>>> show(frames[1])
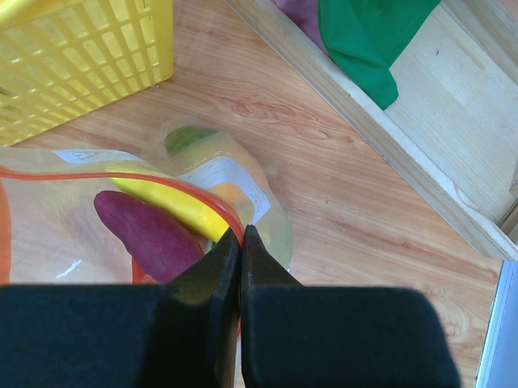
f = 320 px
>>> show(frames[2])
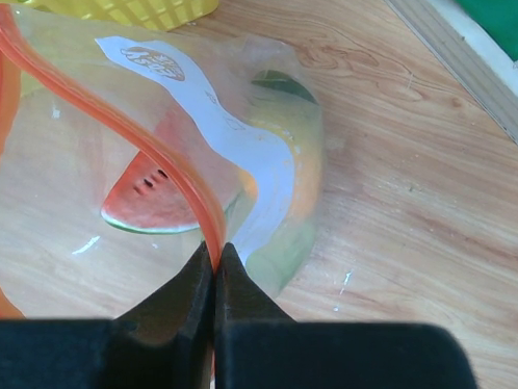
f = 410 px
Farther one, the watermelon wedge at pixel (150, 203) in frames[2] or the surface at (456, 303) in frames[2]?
The surface at (456, 303) in frames[2]
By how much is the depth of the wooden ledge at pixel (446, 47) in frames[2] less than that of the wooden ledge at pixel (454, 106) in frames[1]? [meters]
0.079 m
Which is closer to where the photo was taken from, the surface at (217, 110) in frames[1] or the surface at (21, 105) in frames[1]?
The surface at (21, 105) in frames[1]
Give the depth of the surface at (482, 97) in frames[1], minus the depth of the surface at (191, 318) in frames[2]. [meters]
0.361 m
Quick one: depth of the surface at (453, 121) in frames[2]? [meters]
0.383 m
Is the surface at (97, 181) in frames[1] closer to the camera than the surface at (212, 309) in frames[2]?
No
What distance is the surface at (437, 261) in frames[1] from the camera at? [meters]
0.423 m
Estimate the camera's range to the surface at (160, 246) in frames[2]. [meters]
0.396 m
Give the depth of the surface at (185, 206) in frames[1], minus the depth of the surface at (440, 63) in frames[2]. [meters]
-0.109 m
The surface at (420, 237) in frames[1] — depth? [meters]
0.422 m
